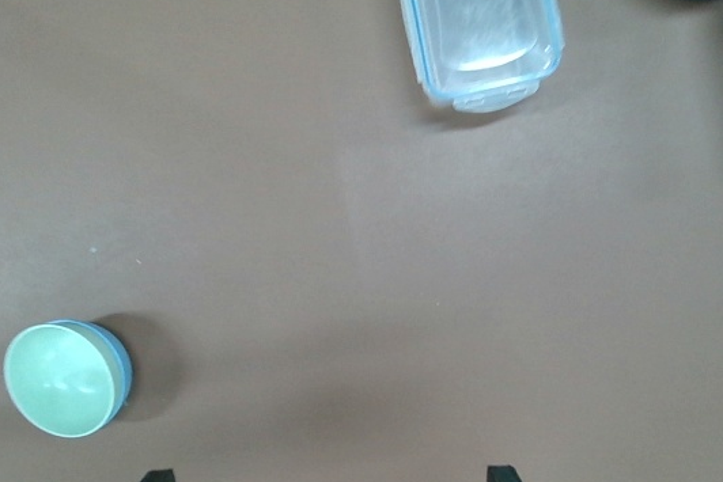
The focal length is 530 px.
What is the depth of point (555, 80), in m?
0.562
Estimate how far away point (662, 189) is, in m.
0.562
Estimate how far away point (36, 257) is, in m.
0.647
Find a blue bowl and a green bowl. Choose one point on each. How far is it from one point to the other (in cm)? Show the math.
Blue bowl: pixel (127, 371), depth ~ 61.8 cm
Green bowl: pixel (60, 379), depth ~ 62.8 cm
Difference in the image plane ~ 8.7 cm
Depth difference = 62.8 - 61.8 = 1.0 cm
Straight-line distance = sqrt(difference in the image plane**2 + depth difference**2) = sqrt(8.7**2 + 1.0**2) = 8.8 cm
